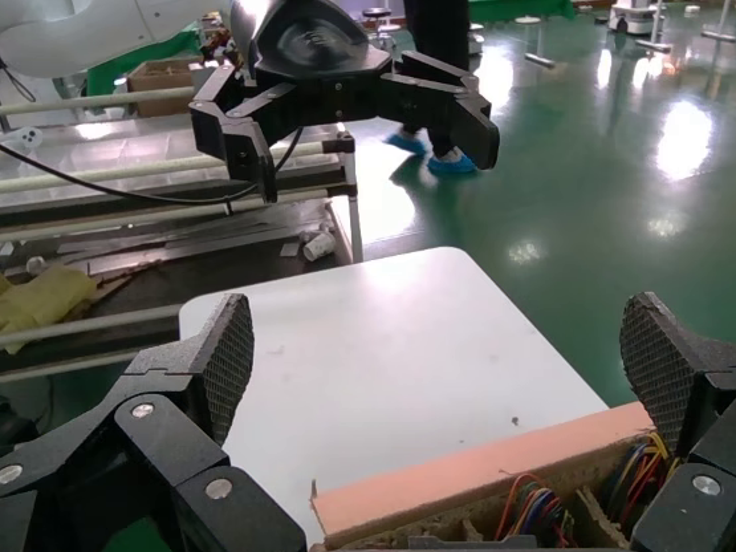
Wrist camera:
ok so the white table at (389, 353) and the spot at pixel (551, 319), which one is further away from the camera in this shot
The spot at pixel (551, 319), by depth.
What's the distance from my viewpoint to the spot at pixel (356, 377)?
Somewhere near 0.82 m.
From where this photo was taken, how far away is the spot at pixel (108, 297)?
Around 1.66 m.
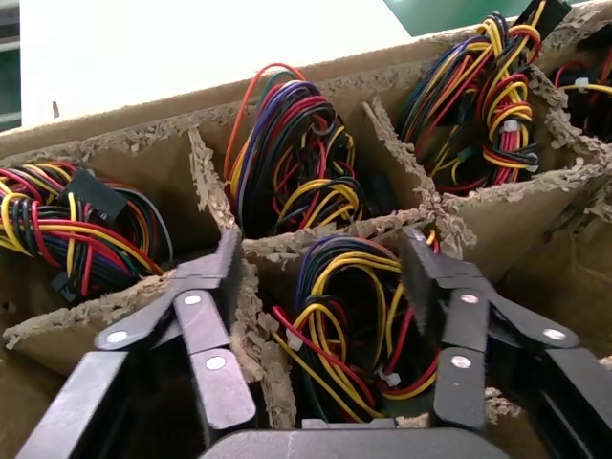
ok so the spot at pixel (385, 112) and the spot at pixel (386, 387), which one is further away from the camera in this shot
The spot at pixel (385, 112), by depth.
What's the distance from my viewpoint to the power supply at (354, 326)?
Somewhere near 0.18 m.
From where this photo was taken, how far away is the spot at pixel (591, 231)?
Around 0.21 m.
